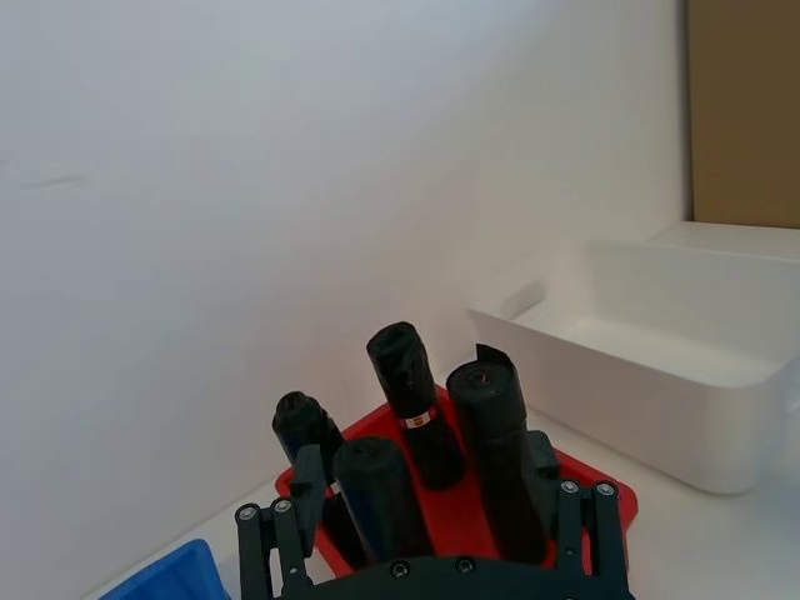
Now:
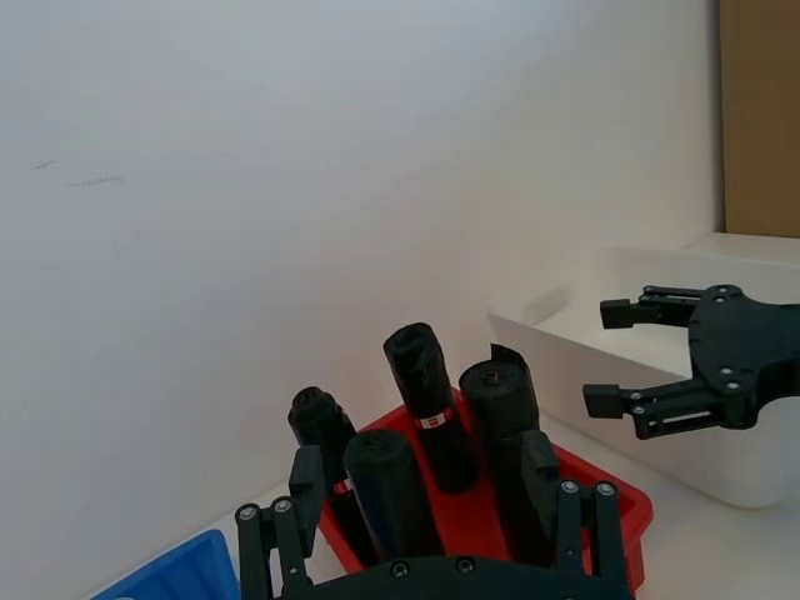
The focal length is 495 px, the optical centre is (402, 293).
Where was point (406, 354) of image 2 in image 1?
[391, 355]
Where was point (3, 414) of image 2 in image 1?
out of view
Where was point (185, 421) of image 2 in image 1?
[163, 429]
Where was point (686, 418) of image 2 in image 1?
moved
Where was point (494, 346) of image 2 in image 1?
[479, 346]
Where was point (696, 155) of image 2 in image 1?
[665, 147]
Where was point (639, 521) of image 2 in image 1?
[626, 515]
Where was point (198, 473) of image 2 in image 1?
[177, 480]
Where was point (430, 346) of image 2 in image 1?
[414, 346]
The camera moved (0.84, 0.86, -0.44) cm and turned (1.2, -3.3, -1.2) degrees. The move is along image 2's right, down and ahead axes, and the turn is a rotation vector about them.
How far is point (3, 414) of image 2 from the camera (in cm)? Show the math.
Same point in image 1: out of view, so can't triangulate
Depth by eye ≈ 40.1 cm
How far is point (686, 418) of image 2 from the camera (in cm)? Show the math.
Same point in image 1: it moved, so can't triangulate
Depth by eye ≈ 23.6 cm
